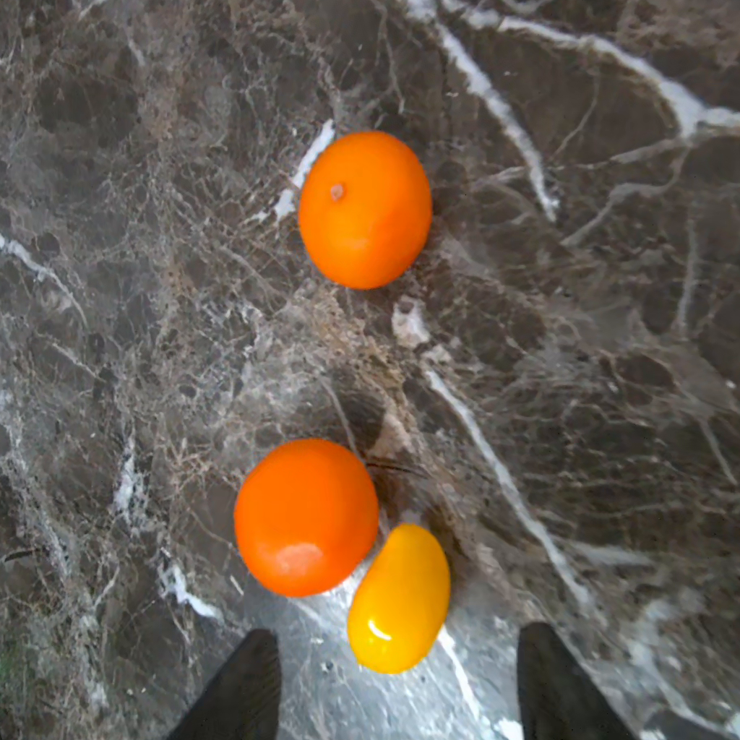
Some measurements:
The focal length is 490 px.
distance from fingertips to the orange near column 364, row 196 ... 11 centimeters
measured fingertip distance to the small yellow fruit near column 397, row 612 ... 4 centimeters
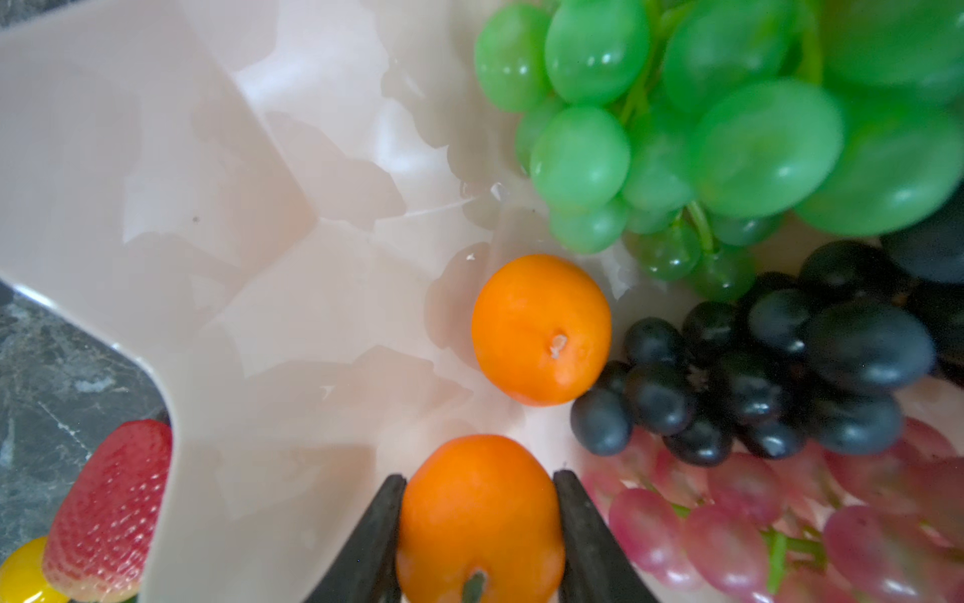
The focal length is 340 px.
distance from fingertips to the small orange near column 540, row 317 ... 5 centimeters
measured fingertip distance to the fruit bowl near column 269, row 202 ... 9 centimeters
